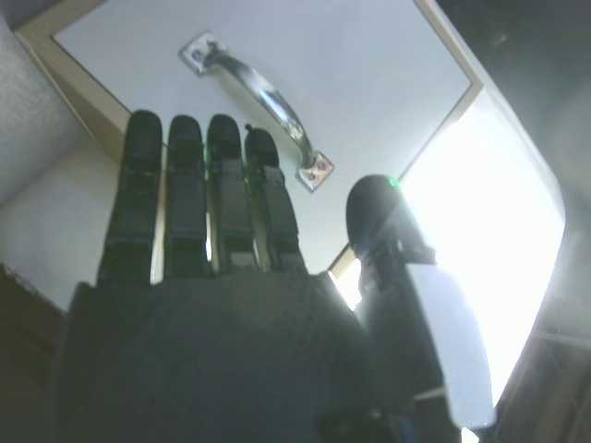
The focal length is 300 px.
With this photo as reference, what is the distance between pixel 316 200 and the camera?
23.3 centimetres

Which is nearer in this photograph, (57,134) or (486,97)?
(57,134)

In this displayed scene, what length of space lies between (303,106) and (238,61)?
0.059m

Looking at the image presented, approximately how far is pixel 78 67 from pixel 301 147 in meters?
0.152

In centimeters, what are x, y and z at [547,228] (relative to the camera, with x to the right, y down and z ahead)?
(54.4, -2.1, 61.7)

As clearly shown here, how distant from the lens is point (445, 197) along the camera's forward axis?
52.1 centimetres

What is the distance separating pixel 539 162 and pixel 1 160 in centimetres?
88.0

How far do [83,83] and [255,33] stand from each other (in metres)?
0.126

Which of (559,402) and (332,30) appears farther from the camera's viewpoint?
(559,402)

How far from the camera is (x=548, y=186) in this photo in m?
0.629

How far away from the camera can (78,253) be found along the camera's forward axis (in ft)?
1.080

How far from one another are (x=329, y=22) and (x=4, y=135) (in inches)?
11.11

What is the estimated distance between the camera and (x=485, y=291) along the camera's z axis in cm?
53.8

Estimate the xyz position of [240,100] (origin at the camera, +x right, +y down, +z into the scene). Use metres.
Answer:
(-0.041, -0.101, 0.214)

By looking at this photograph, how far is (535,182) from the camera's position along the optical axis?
610 millimetres

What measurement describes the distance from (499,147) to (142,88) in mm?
640

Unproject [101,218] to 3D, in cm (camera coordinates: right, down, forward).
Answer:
(-23.0, -2.3, 33.9)

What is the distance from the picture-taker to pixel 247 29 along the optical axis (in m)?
0.218

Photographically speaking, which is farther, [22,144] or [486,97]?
[486,97]

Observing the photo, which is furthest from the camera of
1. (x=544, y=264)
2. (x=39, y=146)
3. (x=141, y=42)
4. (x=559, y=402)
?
(x=559, y=402)

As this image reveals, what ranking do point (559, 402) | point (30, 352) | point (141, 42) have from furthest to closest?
point (559, 402), point (30, 352), point (141, 42)

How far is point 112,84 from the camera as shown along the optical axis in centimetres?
18.4

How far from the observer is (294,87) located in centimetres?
23.0
